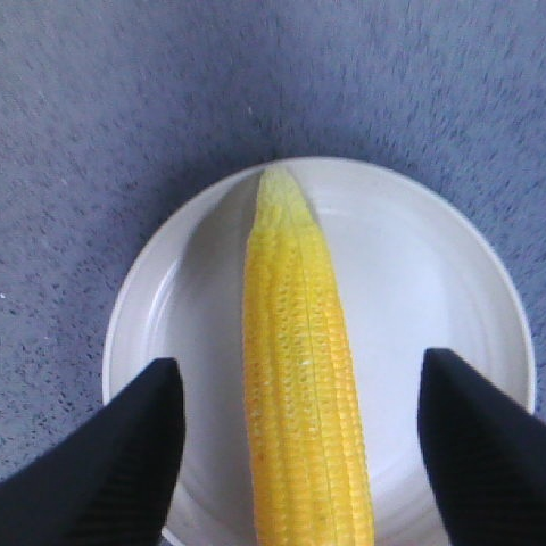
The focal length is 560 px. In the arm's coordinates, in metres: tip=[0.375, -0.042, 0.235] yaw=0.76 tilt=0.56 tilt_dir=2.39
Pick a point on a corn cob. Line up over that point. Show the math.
Corn cob: at (302, 403)
Spot straight below the gripper: (302, 372)
Offset right in the picture ≈ 0.000 m
Offset up in the picture ≈ -0.012 m
Picture right, in the arm's axes = (cos(yaw), sin(yaw)) = (cos(0.76), sin(0.76)) = (0.725, 0.689)
Picture up, in the arm's axes = (-sin(yaw), cos(yaw)) = (-0.689, 0.725)
Move = offset right · picture right + offset up · picture up = 0.000 · (0.725, 0.689) + (-0.012) · (-0.689, 0.725) = (0.008, -0.009) m
Goal = tip + move = (0.375, -0.042) + (0.008, -0.009) = (0.383, -0.051) m
Length of the move = √(0.008² + (-0.009)²) = 0.012 m
Lined up before the move (within 0.02 m)? 0.012 < 0.02, so yes
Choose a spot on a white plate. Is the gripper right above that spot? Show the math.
White plate: at (422, 279)
Spot straight below the gripper: (302, 372)
Offset right in the picture ≈ 0.059 m
Offset up in the picture ≈ 0.045 m
Picture right, in the arm's axes = (cos(yaw), sin(yaw)) = (cos(0.76), sin(0.76)) = (0.725, 0.689)
Picture up, in the arm's axes = (-sin(yaw), cos(yaw)) = (-0.689, 0.725)
Move = offset right · picture right + offset up · picture up = 0.059 · (0.725, 0.689) + 0.045 · (-0.689, 0.725) = (0.012, 0.073) m
Goal = tip + move = (0.375, -0.042) + (0.012, 0.073) = (0.387, 0.031) m
Length of the move = √(0.012² + 0.073²) = 0.074 m
Lined up (within 0.02 m)? 0.074 ≥ 0.02, so no
